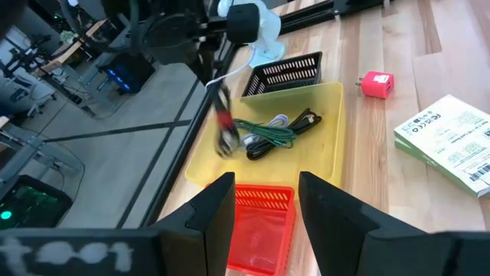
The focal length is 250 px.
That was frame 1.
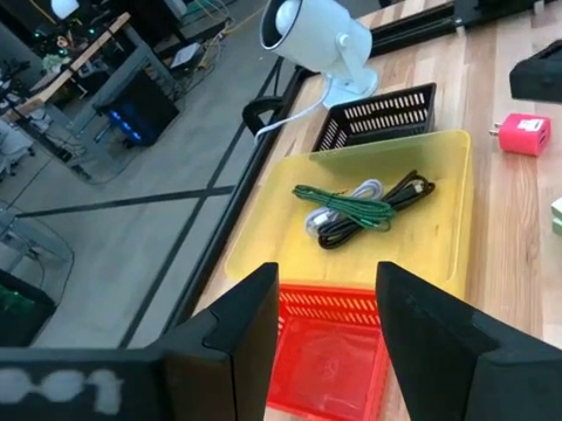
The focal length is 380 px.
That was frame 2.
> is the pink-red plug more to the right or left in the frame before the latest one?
right
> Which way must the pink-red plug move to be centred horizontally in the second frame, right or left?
left
